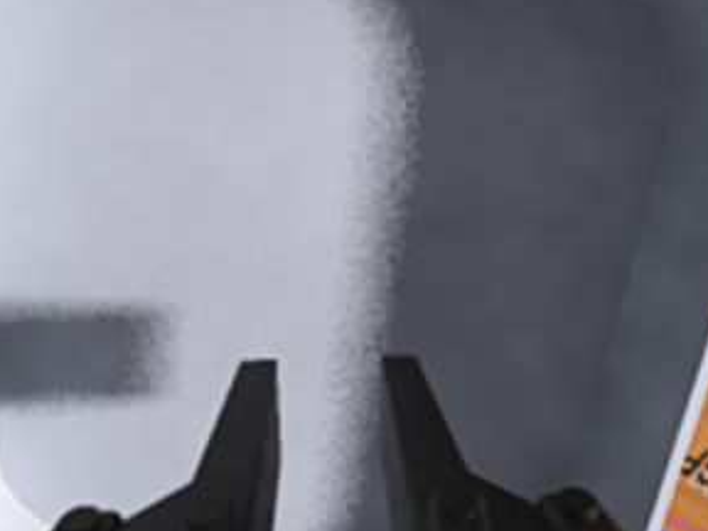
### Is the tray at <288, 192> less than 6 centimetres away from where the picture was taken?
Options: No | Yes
No

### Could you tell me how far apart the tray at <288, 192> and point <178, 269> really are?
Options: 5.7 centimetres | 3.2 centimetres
3.2 centimetres

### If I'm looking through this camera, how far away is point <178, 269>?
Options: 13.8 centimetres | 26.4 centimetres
13.8 centimetres

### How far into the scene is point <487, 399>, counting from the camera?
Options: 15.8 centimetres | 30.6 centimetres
15.8 centimetres

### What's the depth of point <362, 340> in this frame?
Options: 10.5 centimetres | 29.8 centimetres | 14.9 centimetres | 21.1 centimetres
14.9 centimetres

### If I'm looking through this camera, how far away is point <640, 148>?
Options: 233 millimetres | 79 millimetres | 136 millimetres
136 millimetres

